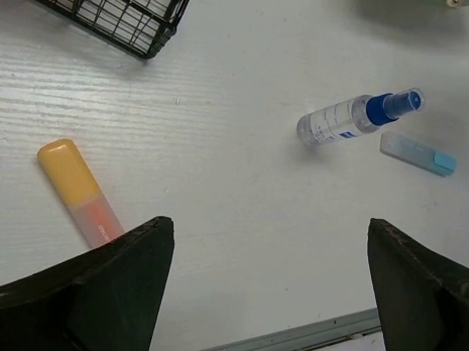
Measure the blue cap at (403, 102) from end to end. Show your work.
Real size ~ 4.3 cm
Opposite edges: (367, 114), (423, 96)
Size in pixels = sqrt((423 - 367)**2 + (114 - 96)**2) = 59 px
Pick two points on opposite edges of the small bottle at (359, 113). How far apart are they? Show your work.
Real size ~ 3.0 cm
Opposite edges: (354, 97), (366, 133)
Size in pixels = sqrt((366 - 354)**2 + (133 - 97)**2) = 38 px
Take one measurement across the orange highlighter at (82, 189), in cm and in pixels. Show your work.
Real size ~ 2.4 cm
Opposite edges: (63, 201), (96, 182)
Size in pixels = sqrt((96 - 63)**2 + (201 - 182)**2) = 38 px
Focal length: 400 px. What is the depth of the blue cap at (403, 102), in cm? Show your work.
Distance from the camera = focal length * real size / size in pixels = 400 * 4.3 / 59 = 29.2 cm
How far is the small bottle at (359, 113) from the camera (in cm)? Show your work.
Distance from the camera = focal length * real size / size in pixels = 400 * 3.0 / 38 = 31.6 cm
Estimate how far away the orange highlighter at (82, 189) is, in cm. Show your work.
Distance from the camera = focal length * real size / size in pixels = 400 * 2.4 / 38 = 25.3 cm
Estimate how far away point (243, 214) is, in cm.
34.7
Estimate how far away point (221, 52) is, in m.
0.344
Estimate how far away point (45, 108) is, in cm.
27.1
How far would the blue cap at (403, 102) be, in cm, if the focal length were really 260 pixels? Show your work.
Distance from the camera = focal length * real size / size in pixels = 260 * 4.3 / 59 = 18.9 cm
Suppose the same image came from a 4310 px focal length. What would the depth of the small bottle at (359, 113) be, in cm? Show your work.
Distance from the camera = focal length * real size / size in pixels = 4310 * 3.0 / 38 = 340.3 cm
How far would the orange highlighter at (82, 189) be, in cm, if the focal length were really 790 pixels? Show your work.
Distance from the camera = focal length * real size / size in pixels = 790 * 2.4 / 38 = 49.9 cm
